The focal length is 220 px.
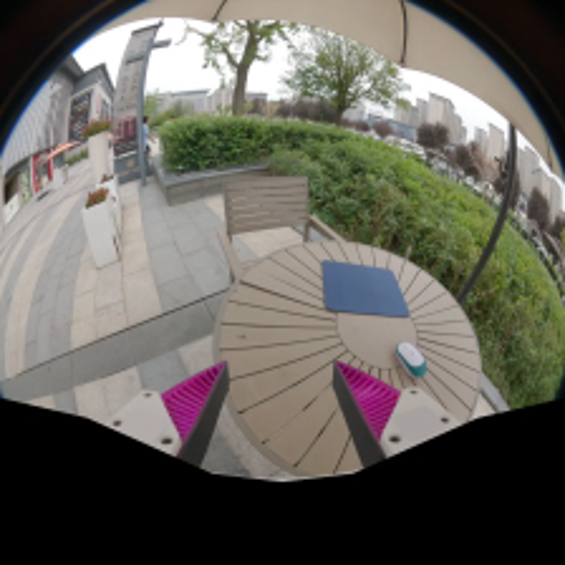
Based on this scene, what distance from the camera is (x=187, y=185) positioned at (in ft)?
8.636

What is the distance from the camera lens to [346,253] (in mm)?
754

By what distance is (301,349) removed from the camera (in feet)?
1.497

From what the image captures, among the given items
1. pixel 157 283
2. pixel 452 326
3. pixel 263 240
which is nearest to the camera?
pixel 452 326

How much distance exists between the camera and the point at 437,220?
1565mm

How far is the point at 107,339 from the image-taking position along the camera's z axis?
1101 mm

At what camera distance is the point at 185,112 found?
10.354 feet

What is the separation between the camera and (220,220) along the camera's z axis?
2383 millimetres

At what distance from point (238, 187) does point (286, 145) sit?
9.367 feet

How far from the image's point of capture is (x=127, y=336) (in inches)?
45.69

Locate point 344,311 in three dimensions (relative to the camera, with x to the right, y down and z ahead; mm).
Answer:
(158, 77, 549)

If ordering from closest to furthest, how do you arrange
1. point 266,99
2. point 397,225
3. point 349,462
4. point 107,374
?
point 349,462 < point 107,374 < point 397,225 < point 266,99

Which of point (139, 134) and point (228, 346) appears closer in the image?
point (228, 346)

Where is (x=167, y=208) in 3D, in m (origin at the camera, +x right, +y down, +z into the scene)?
(-1.554, -0.994, 2.580)

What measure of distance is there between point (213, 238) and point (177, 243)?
0.363 metres

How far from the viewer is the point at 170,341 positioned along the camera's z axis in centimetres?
121.0

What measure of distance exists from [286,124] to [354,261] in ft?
11.539

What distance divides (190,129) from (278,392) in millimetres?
3288

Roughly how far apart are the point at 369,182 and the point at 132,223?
9.281 feet

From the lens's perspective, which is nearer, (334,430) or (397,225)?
(334,430)

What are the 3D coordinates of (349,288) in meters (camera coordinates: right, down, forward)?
(0.191, 0.021, 0.615)

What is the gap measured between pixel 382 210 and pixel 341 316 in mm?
1745

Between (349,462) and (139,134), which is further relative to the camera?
(139,134)
